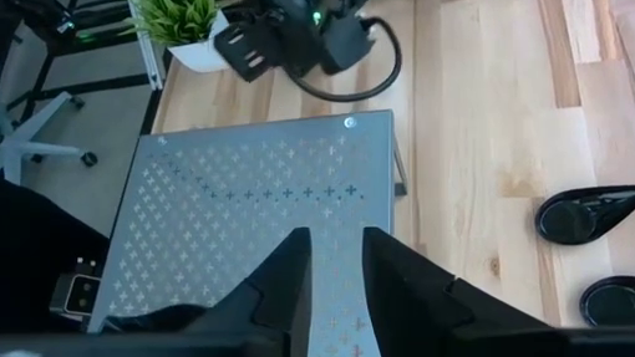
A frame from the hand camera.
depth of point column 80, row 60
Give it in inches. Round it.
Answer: around 85 inches
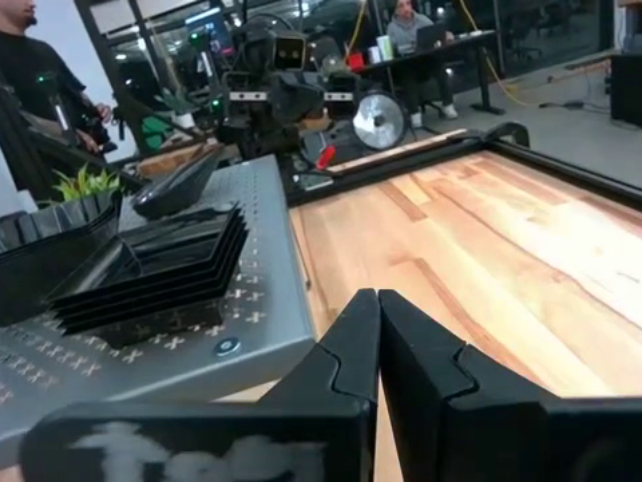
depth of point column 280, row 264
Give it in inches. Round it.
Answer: around 8 inches
